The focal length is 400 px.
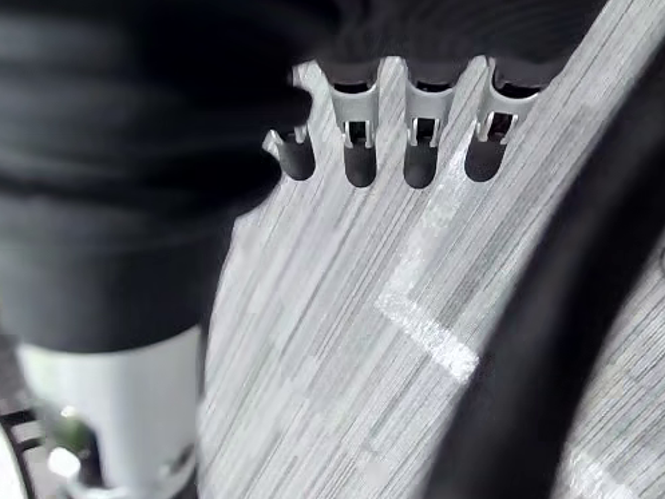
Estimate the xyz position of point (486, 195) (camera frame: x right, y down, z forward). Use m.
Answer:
(0.208, -0.072, 0.534)

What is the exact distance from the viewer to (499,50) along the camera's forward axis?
0.260 feet

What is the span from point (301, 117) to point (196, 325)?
1.50 inches

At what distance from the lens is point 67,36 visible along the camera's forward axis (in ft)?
0.151

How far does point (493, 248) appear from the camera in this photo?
1.735 feet

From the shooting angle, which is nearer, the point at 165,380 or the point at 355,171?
the point at 165,380

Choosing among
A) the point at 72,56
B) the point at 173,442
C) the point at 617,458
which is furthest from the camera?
the point at 617,458

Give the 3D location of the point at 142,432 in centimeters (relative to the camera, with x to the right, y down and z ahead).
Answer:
(-3.0, 2.9, 6.6)

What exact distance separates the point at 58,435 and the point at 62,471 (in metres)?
0.012

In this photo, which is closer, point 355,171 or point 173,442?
point 173,442

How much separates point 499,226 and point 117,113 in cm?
53.0

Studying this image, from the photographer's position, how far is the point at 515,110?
0.122 metres

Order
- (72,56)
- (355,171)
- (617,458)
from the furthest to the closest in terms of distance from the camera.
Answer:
(617,458) → (355,171) → (72,56)

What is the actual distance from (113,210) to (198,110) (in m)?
0.016

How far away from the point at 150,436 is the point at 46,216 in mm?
38

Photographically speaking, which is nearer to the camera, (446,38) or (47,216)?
(47,216)

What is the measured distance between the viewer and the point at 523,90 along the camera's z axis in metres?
0.102

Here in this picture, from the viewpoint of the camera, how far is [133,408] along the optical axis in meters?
0.063

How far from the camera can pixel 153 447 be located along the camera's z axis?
68 millimetres

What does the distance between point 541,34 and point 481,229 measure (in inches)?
19.76

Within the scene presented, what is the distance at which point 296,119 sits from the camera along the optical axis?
2.60 inches

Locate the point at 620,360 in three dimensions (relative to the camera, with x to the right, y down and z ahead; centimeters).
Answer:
(32.9, 12.7, 44.5)

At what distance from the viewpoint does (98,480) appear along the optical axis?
0.221ft
